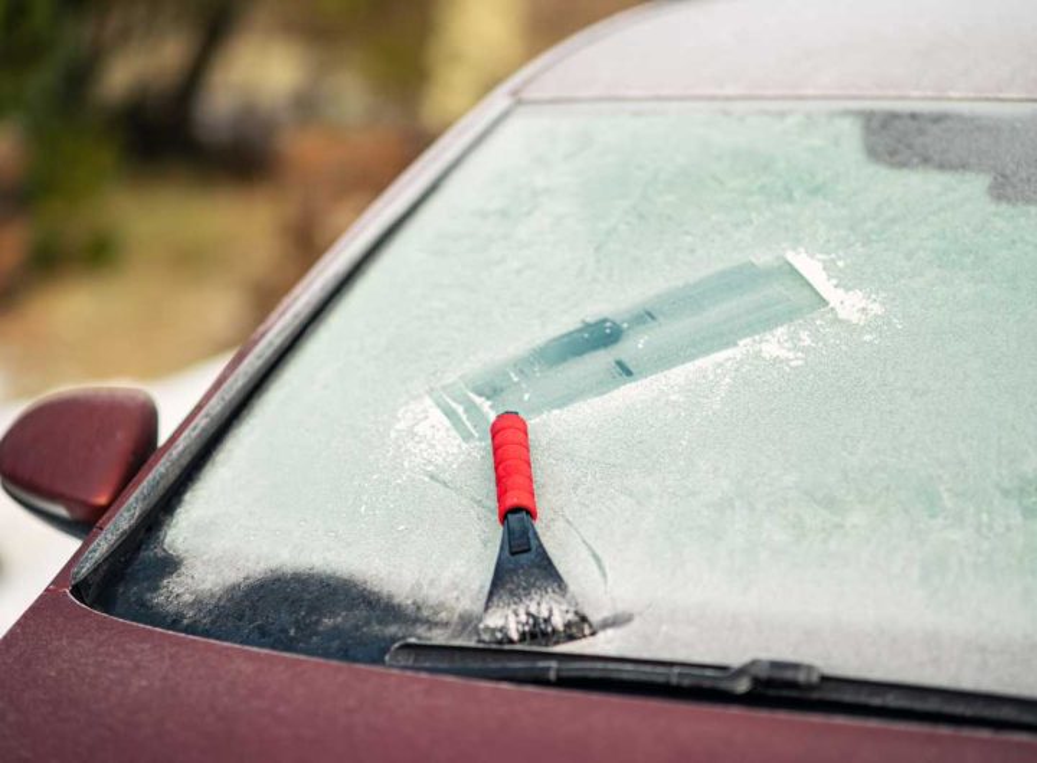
Q: Wider than 0.023 m? I mean the red scraper handle @ (512, 465).
A: Yes
Q: Report the depth value at the car windshield @ (658, 405). Use metres.
A: 1.73
Q: What's the z-distance of the ice scraper @ (524, 556) from the camera? Use metres.
A: 1.61
Q: How far is the red scraper handle @ (512, 465) from where the picture was taken? Use metres.
A: 1.68
